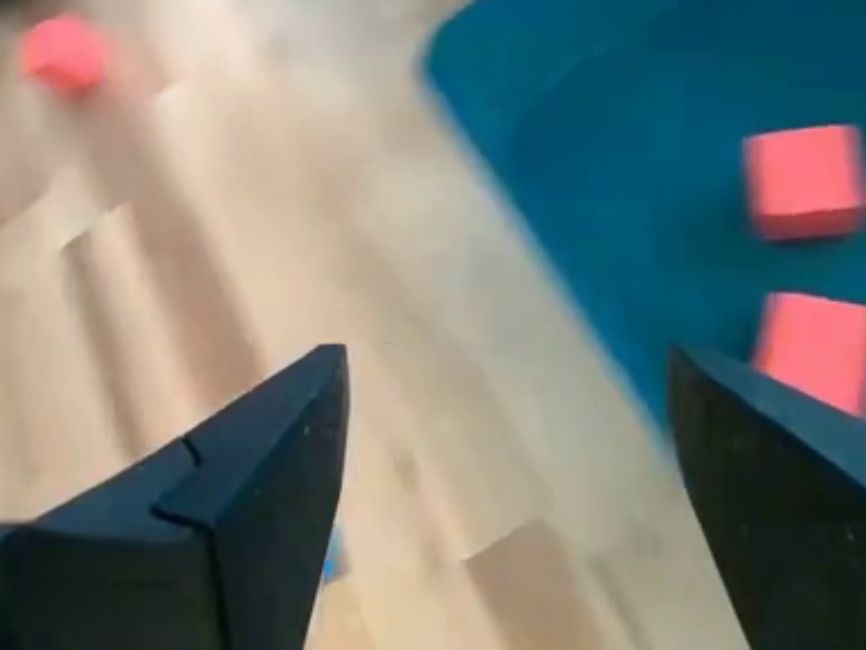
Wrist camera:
Operator: Measure how far the red block at x=819, y=345 is from the gripper's fingertips. (Unit: centimeters)
Robot: The red block at x=819, y=345 is 16.6 centimeters away.
